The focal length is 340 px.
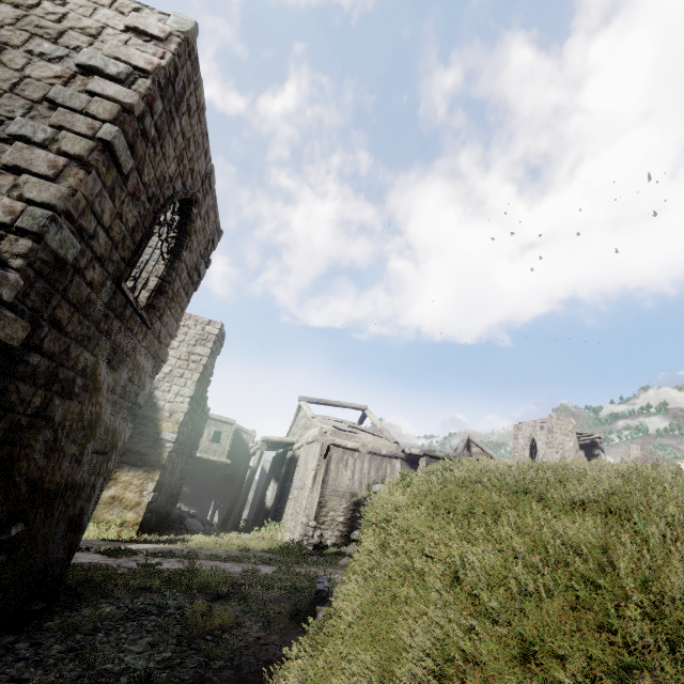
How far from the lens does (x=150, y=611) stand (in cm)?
721

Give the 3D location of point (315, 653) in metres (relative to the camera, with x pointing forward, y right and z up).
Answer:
(3.79, -0.29, -3.45)

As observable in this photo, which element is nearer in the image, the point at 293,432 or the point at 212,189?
the point at 212,189

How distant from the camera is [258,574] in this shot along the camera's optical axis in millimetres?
10266

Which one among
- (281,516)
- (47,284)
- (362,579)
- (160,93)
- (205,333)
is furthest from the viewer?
(281,516)

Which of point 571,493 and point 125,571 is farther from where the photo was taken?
point 125,571

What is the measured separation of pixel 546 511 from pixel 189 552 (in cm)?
1232

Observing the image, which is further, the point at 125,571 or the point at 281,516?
the point at 281,516

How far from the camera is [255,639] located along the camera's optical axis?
21.6ft

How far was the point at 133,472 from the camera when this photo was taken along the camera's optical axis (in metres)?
14.6

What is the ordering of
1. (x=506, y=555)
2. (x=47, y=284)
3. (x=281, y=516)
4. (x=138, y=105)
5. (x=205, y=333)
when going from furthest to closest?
(x=281, y=516)
(x=205, y=333)
(x=138, y=105)
(x=47, y=284)
(x=506, y=555)

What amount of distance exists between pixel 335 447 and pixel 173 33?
16961 mm

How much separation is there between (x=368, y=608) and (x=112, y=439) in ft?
23.7

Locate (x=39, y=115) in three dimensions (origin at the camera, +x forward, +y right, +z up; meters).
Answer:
(4.82, -4.27, 3.19)

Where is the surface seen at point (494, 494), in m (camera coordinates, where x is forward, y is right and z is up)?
(3.87, 1.72, -1.72)

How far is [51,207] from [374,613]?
240 inches

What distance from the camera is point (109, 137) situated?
490 centimetres

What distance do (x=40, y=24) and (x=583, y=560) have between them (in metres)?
9.57

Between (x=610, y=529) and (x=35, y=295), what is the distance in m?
6.58

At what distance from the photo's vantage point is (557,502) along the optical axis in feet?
10.2

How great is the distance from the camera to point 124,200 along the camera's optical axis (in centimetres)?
572

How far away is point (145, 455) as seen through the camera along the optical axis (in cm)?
1489

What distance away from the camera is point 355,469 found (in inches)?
725
